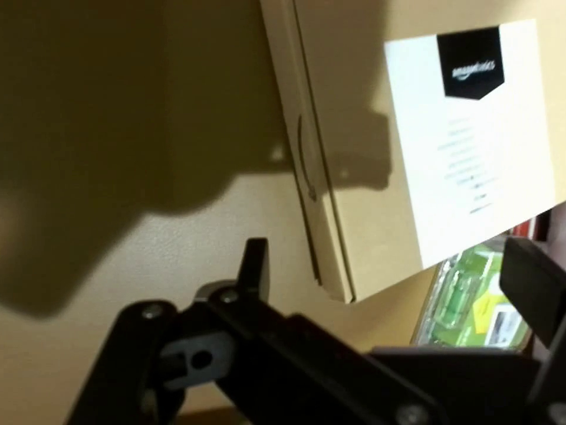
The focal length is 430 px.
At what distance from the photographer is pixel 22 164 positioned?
205mm

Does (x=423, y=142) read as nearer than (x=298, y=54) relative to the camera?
No

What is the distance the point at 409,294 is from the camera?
299 millimetres

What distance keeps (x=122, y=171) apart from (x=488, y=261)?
24.2cm

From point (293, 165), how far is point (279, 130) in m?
0.021

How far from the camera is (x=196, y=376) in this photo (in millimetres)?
115

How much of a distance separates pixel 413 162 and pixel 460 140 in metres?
0.037

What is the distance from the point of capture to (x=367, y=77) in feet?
0.697

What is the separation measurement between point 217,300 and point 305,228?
149 millimetres

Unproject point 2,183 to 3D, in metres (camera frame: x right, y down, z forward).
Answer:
(-0.126, -0.013, 0.204)

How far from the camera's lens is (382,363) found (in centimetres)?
9.1

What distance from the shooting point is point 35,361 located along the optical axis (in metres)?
0.221

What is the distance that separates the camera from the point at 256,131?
0.242 meters

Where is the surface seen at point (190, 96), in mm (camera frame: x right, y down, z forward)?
(-48, -60, 227)

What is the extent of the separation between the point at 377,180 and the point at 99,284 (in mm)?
150

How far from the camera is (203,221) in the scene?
9.30 inches

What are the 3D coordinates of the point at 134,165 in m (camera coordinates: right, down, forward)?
(-0.074, -0.023, 0.221)

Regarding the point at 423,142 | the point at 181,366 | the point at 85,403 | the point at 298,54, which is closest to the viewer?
the point at 85,403

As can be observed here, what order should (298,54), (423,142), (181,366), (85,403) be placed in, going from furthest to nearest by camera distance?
(423,142)
(298,54)
(181,366)
(85,403)

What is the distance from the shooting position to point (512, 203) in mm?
268

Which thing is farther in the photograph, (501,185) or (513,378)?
(501,185)
